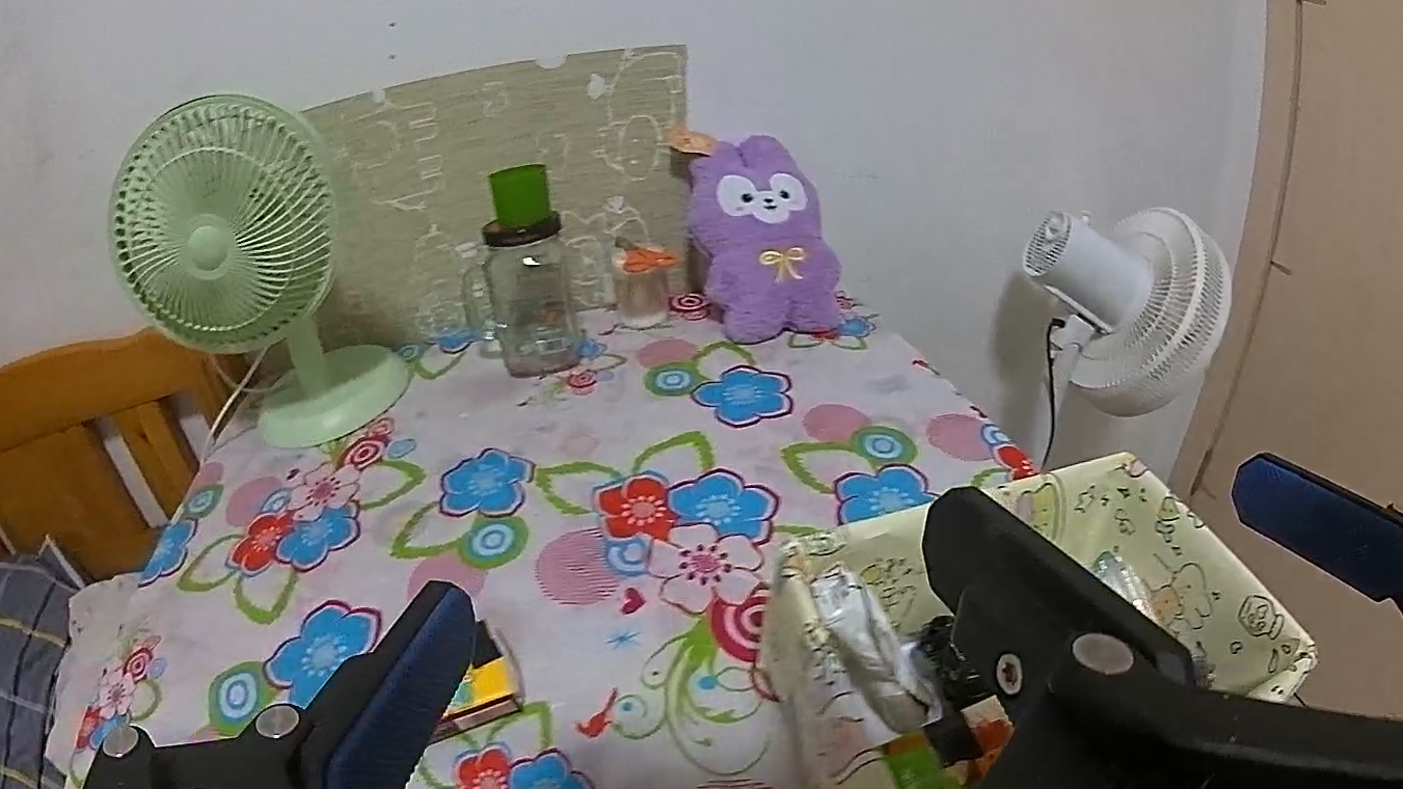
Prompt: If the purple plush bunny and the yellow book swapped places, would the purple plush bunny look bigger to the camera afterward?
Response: Yes.

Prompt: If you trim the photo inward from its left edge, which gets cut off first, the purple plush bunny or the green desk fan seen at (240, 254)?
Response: The green desk fan.

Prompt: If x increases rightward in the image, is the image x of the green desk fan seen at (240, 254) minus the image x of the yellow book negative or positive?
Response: Negative.

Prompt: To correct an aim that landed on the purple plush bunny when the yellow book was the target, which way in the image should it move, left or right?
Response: Left.

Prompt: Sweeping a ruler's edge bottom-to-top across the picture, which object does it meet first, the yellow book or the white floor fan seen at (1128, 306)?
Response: The yellow book.

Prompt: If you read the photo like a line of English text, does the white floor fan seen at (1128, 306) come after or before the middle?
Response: After.

